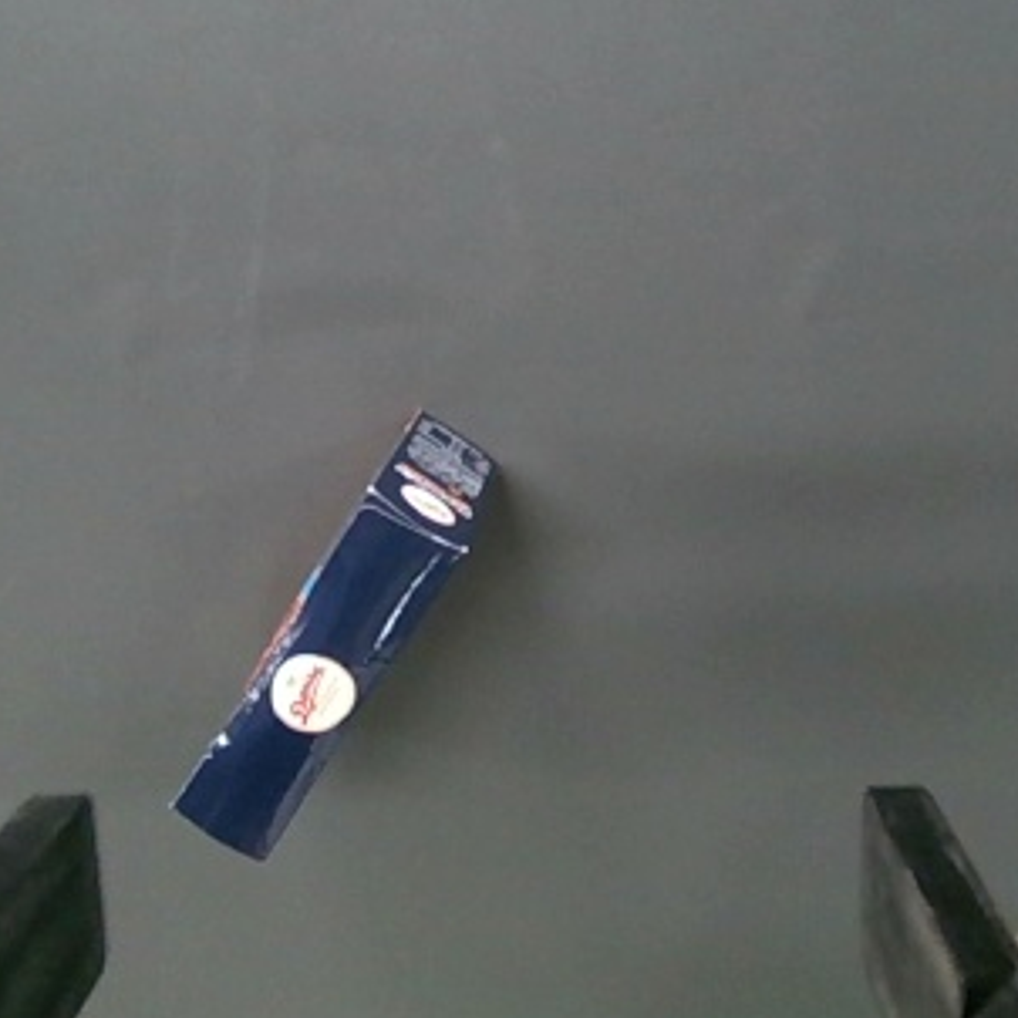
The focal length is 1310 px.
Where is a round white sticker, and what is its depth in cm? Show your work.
Position in the image: (311, 689)
Opposite edges: (271, 694), (355, 694)
Apparent size = 355 − 271 = 84 px
Real size ≈ 3.0 cm
Depth = focal length × real size ÷ apparent size = 1310 × 3.0 ÷ 84 = 46.8 cm
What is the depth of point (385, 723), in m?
0.631
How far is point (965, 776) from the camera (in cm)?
63.1
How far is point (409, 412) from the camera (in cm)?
59.9
